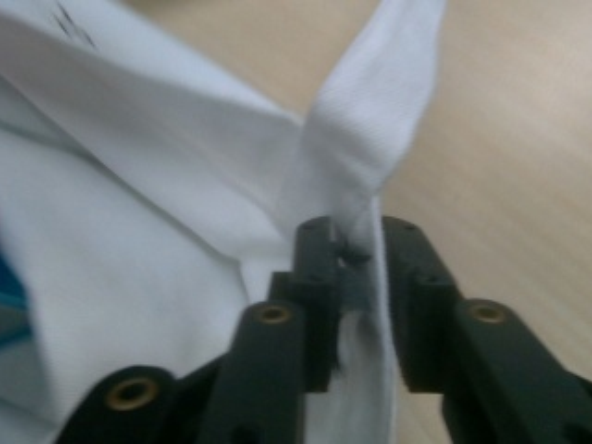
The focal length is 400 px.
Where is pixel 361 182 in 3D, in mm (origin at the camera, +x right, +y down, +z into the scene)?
(18, -11, 108)

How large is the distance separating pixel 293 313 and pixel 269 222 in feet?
0.324

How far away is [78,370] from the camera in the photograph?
0.429 feet

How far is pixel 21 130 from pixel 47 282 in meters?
0.084

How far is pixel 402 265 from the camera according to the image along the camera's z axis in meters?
0.077

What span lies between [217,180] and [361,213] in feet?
0.283

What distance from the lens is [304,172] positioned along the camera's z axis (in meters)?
0.136

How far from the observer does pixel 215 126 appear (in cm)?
16.0

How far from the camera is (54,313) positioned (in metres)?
0.139

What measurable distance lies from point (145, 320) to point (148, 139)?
74mm

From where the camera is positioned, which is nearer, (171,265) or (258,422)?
(258,422)

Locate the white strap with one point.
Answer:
(380,84)

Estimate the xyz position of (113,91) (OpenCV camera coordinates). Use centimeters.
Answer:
(-7.5, -5.4, 16.9)

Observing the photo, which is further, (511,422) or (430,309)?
(430,309)

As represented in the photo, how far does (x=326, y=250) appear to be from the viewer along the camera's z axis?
86mm

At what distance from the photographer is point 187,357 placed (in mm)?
143

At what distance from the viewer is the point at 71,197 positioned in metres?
0.173
